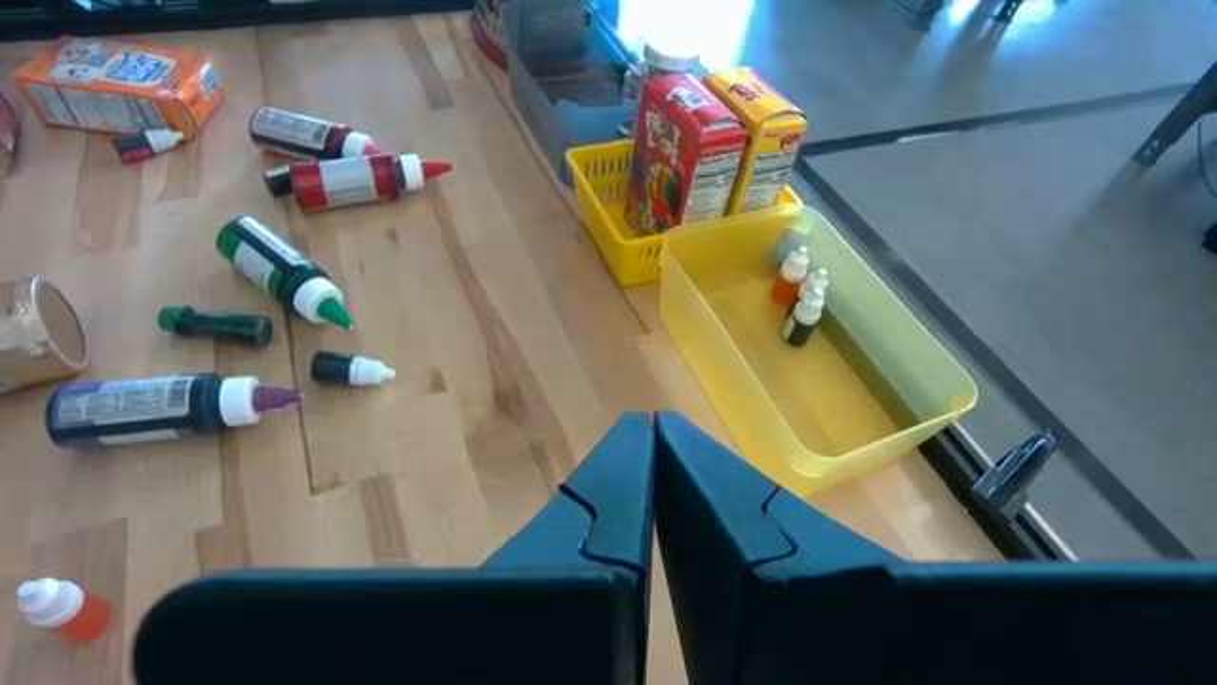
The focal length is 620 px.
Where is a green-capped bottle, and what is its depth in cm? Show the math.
Pixel: (259, 254)
Edges: (274, 295), (304, 256)
Span in the image = √((304 − 274)² + (295 − 256)²) = 49 px
True span ≈ 3.1 cm
Distance from the camera = focal length × true span / span in the image = 620 × 3.1 / 49 = 39.2 cm
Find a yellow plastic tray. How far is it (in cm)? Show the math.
Pixel: (830, 406)
Edges: (708, 392), (884, 285)
Span in the image = √((884 − 708)² + (392 − 285)²) = 206 px
True span ≈ 13.6 cm
Distance from the camera = focal length × true span / span in the image = 620 × 13.6 / 206 = 40.9 cm
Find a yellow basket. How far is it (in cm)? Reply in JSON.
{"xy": [598, 162], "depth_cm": 48.1}
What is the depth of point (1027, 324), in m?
1.706
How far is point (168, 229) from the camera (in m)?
0.452
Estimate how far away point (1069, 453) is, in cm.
144.0
